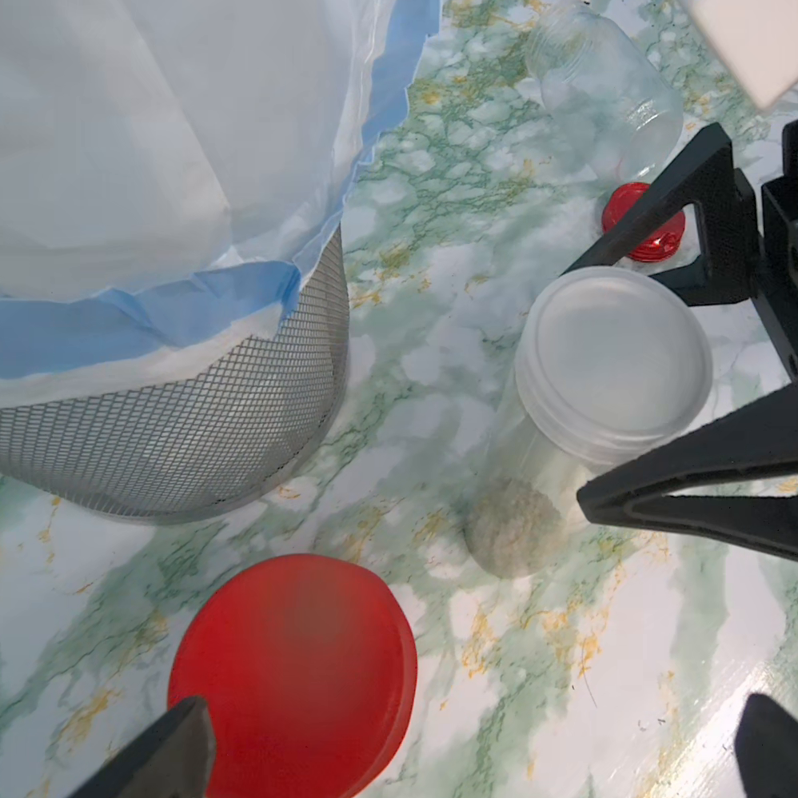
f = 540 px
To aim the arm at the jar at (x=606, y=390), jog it 0.041 meters to the right and 0.025 meters up.
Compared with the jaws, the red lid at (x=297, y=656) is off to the left.
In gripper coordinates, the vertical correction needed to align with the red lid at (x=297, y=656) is 0.041 meters down.
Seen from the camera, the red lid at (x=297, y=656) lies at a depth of 0.157 meters.
